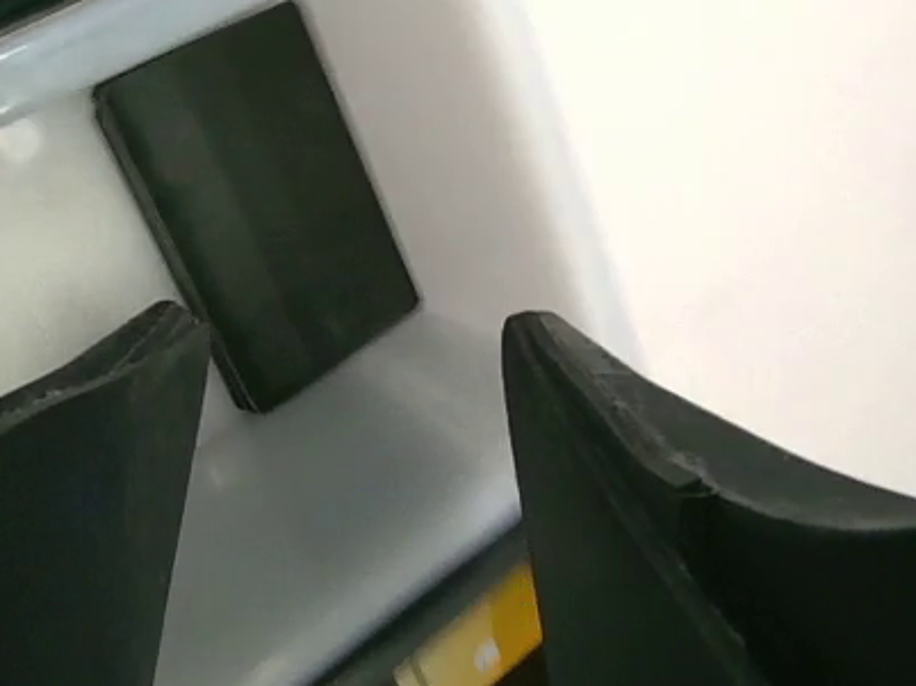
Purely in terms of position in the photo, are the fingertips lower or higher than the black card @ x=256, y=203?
Lower.

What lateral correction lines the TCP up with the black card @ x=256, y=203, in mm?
Left 24 millimetres.

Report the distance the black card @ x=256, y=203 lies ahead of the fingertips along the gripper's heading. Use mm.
58 millimetres.

